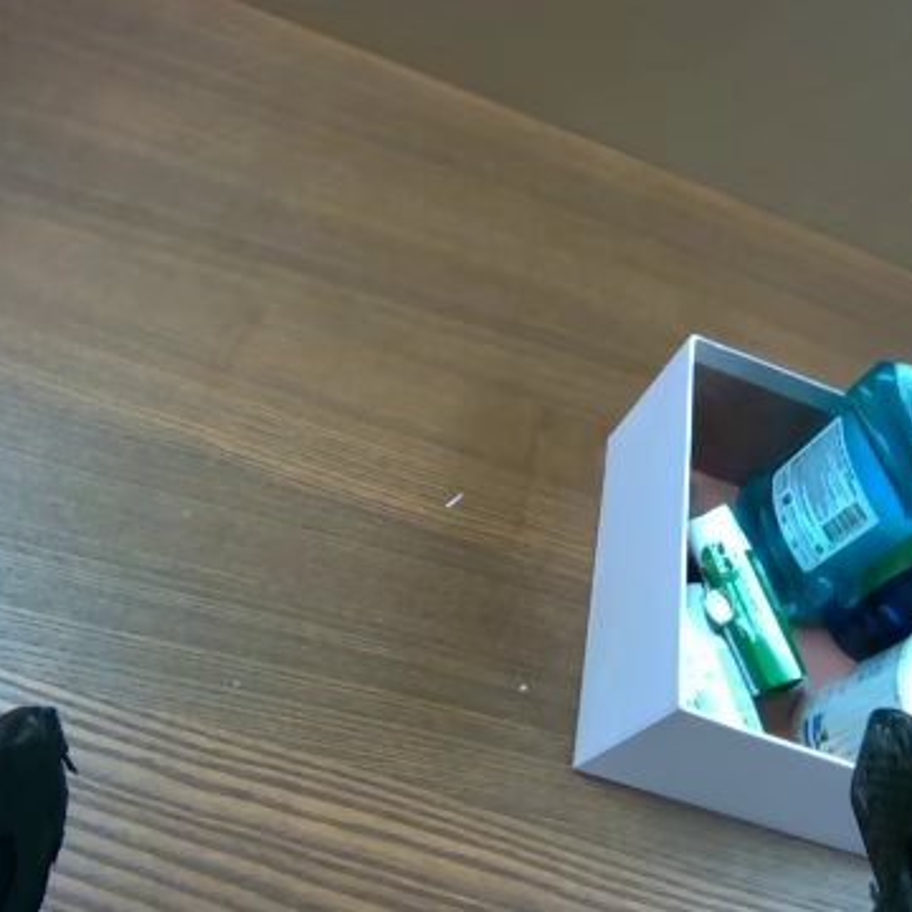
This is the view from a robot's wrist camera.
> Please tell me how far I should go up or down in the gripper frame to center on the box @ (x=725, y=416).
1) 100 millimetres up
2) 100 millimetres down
2
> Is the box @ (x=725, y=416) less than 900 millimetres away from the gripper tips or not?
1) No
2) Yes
2
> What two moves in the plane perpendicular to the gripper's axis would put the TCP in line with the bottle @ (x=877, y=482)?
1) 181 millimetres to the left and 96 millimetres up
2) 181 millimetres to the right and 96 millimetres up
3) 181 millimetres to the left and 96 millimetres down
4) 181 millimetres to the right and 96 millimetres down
4
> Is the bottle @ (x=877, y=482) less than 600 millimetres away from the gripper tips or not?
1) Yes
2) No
1
